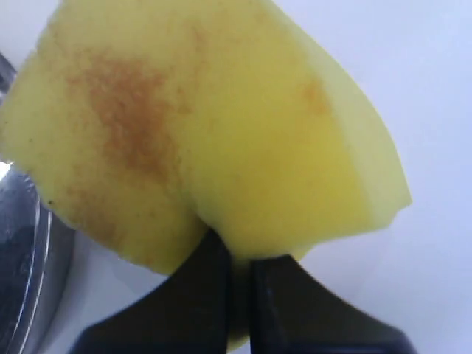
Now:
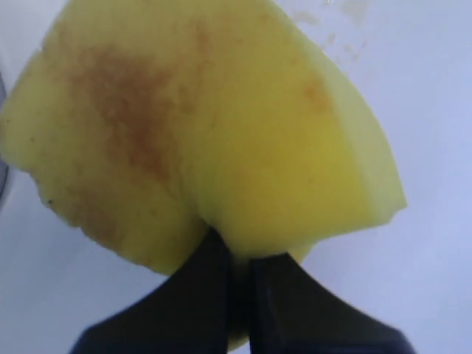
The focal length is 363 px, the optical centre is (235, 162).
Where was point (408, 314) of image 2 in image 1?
out of view
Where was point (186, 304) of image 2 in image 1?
on the gripper
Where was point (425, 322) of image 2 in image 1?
out of view
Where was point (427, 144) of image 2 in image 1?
out of view
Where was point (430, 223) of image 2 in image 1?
out of view
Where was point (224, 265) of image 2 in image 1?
on the gripper
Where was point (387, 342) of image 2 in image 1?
on the gripper
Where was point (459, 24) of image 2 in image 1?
out of view
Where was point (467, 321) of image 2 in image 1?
out of view
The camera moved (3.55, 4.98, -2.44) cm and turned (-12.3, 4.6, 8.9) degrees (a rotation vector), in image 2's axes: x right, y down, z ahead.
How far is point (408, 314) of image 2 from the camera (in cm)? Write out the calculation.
Match in image 1: out of view, so can't triangulate
Depth by eye ≈ 18.2 cm
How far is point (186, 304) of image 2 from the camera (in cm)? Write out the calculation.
Match in image 1: it moves with the camera, so can't triangulate
Depth by eye ≈ 6.7 cm
